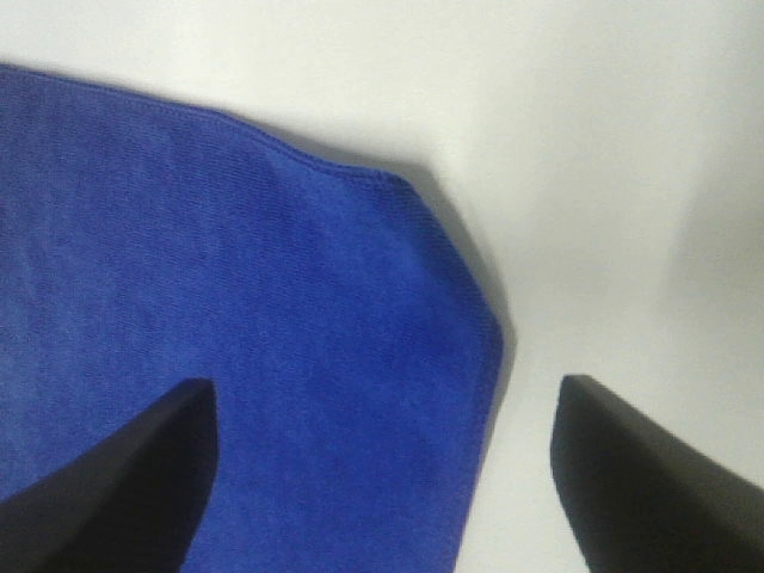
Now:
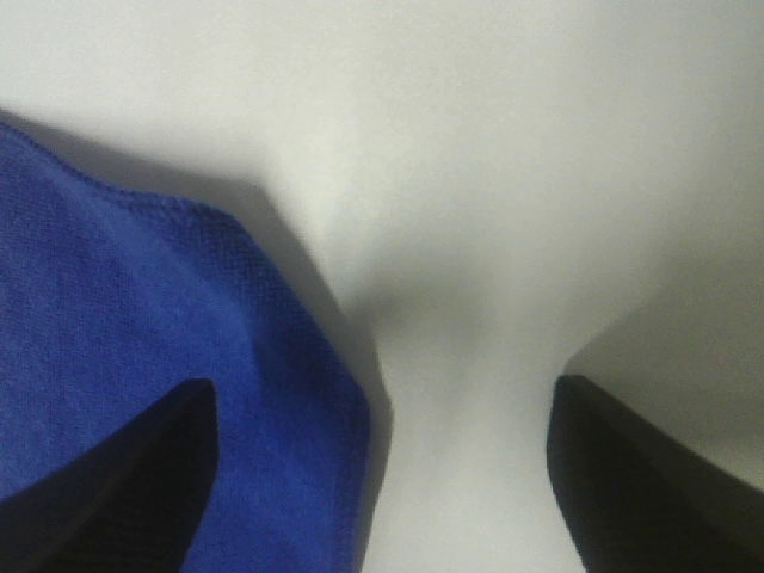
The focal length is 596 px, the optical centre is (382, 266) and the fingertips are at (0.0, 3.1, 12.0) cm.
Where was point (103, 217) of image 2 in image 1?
[307, 189]
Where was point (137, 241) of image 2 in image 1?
[335, 204]
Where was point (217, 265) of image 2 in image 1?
[400, 219]
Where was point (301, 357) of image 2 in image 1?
[456, 289]
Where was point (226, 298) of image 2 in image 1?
[401, 245]
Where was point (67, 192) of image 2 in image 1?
[280, 170]
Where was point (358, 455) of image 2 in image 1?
[493, 364]
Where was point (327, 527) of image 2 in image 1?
[462, 423]
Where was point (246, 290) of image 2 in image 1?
[419, 238]
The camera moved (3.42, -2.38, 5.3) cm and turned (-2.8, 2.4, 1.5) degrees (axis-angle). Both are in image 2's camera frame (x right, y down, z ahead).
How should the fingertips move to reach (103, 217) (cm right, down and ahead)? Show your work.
In image 1: (307, 189)
Lens distortion: small
Without the rotation = (307, 189) rotated by (2.8, -2.4, -1.5) degrees = (278, 161)
Shift in x = 278 - 103 = 175 px
Pixels from centre = 278 - 382 = -104 px
Depth = (focal length * move right - pixels from centre * move ahead) / shift = (596 * 3.42 - (-104) * 5.3) / 175 = (2038.32 - (-551.2)) / 175 = 2589.52 / 175 = 14.8 cm
Right of the camera = (x - centre x) * depth / focal length = (103 - 382) * 14.8 / 596 = -6.9 cm
Down from the camera = (y - centre y) * depth / focal length = (217 - 266) * 14.8 / 596 = -1.2 cm
From the fingertips = (right, down, depth) - fingertips = (-6.9, -1.2, 14.8) - (0.0, 3.1, 12.0) = (-6.9, -4.3, 2.8) cm
Between the fingers? no
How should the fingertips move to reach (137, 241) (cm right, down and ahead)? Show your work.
In image 1: (335, 204)
Lens distortion: small
Without the rotation = (335, 204) rotated by (2.8, -2.4, -1.5) degrees = (307, 176)
Shift in x = 307 - 137 = 170 px
Pixels from centre = 307 - 382 = -75 px
Depth = (focal length * move right - pixels from centre * move ahead) / shift = (596 * 3.42 - (-75) * 5.3) / 170 = (2038.32 - (-397.5)) / 170 = 2435.82 / 170 = 14.3 cm
Right of the camera = (x - centre x) * depth / focal length = (137 - 382) * 14.3 / 596 = -5.9 cm
Down from the camera = (y - centre y) * depth / focal length = (241 - 266) * 14.3 / 596 = -0.6 cm
From the fingertips = (right, down, depth) - fingertips = (-5.9, -0.6, 14.3) - (0.0, 3.1, 12.0) = (-5.9, -3.7, 2.3) cm
Between the fingers? no
